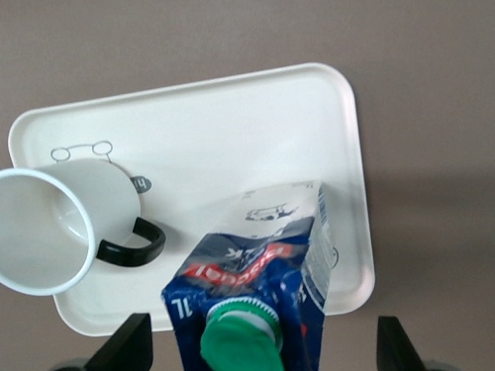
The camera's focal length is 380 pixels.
Prompt: Which object is closer to the gripper's fingertips, the cup located at (37, 231) or the cream tray located at (223, 131)?
Response: The cream tray

Prompt: in the photo, does the cup located at (37, 231) have to go down or up to get to the milk located at (256, 313)?
Response: Down

Prompt: Relative to the milk located at (256, 313), is the cup located at (37, 231) on the left or the right in the image?
Response: Left

Prompt: If the cream tray located at (223, 131) stays put, does the milk located at (256, 313) need a nudge closer to the camera or farther from the camera to meet it?
Response: Farther

